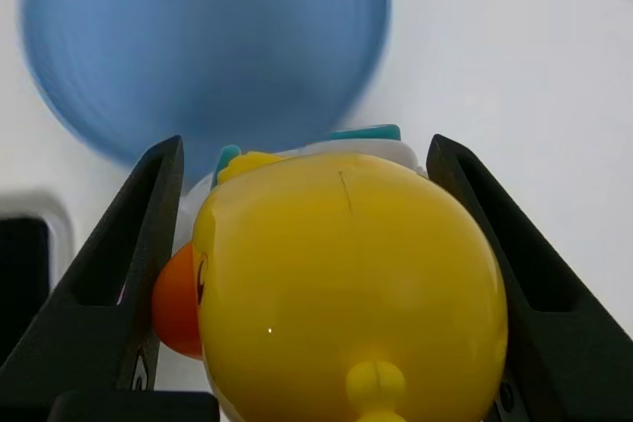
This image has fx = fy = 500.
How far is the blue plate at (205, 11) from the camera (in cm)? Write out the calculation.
True size ~ 19.7 cm
Opposite edges: (23, 39), (384, 39)
Size in the image = 384 - 23 = 361 px
Depth = focal length * true size / size in the image = 500 * 19.7 / 361 = 27.3 cm
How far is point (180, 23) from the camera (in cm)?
29.3
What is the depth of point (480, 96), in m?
0.288
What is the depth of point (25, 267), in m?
0.242
